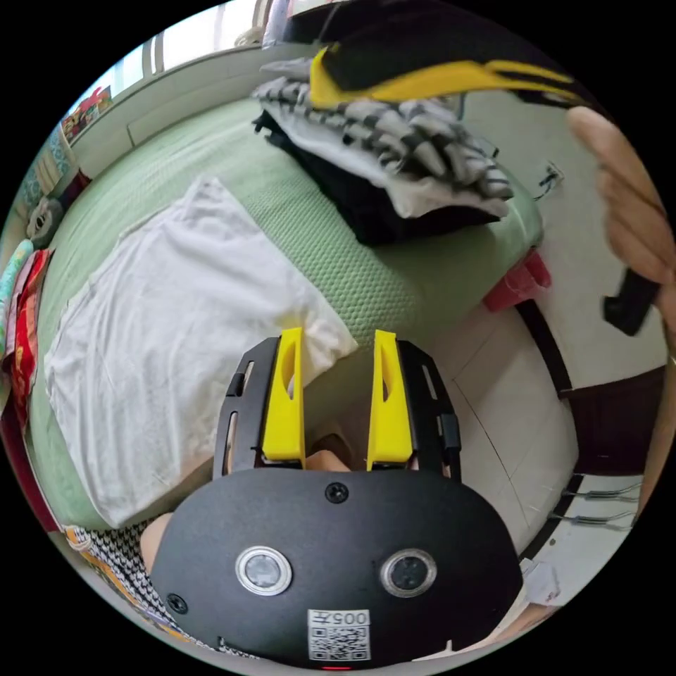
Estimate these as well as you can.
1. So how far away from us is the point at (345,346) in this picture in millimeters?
212 millimeters
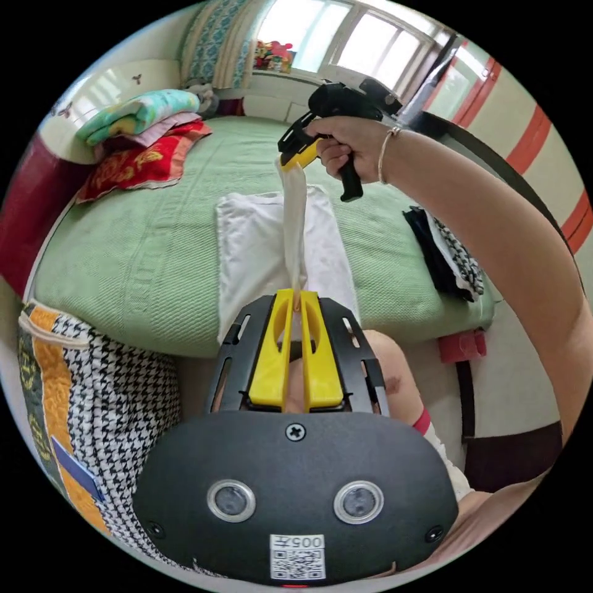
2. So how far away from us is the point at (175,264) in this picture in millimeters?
314 millimeters
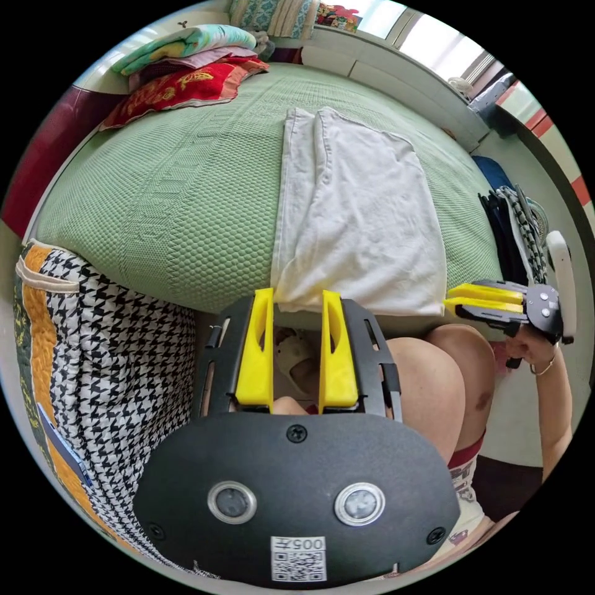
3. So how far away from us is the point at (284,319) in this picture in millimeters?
243 millimeters
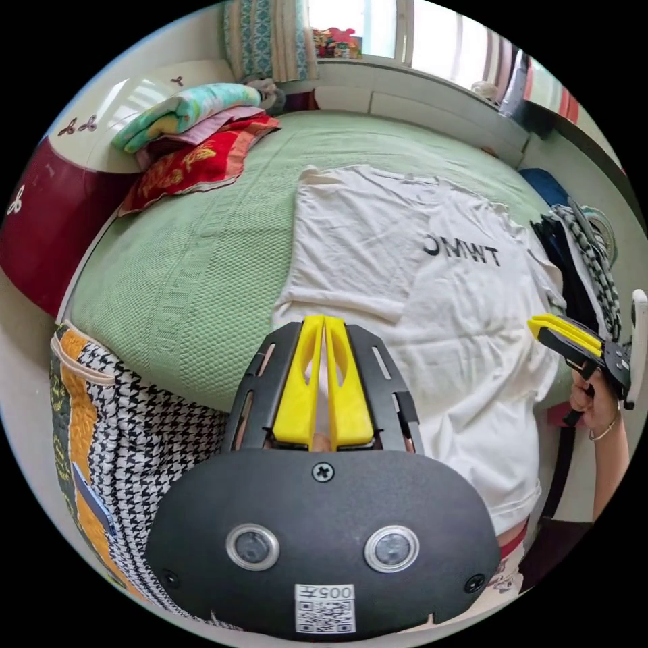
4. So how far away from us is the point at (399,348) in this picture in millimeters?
235 millimeters
